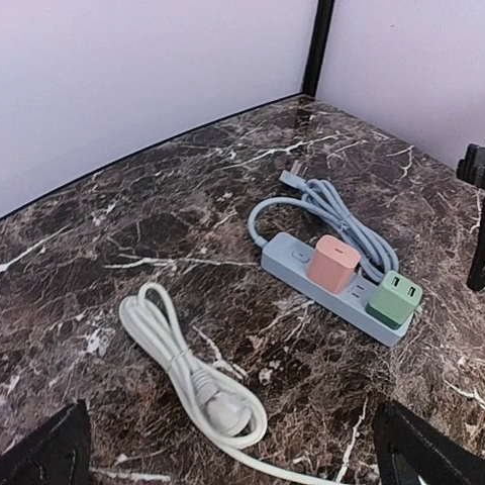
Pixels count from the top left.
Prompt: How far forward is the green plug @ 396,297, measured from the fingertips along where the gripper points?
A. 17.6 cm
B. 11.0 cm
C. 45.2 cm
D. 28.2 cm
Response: A.

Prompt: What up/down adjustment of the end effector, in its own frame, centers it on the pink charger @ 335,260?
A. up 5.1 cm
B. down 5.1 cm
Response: B.

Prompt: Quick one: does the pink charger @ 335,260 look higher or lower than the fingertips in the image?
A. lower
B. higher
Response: B.

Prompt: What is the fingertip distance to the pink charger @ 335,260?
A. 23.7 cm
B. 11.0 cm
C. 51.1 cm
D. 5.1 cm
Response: A.

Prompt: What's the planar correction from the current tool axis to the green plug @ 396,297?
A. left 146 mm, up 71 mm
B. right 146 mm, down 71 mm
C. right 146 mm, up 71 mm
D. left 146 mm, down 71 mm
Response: B.

